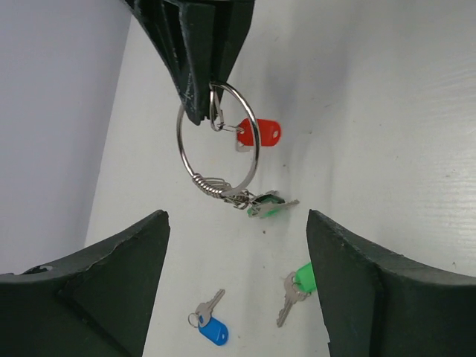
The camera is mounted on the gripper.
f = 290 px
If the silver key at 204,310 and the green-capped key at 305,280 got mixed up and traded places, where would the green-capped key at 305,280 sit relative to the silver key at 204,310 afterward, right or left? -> left
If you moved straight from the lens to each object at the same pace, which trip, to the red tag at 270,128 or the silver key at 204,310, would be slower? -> the silver key
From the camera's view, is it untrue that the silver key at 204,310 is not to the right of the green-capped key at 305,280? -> no
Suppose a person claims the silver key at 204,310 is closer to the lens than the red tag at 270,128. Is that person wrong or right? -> wrong
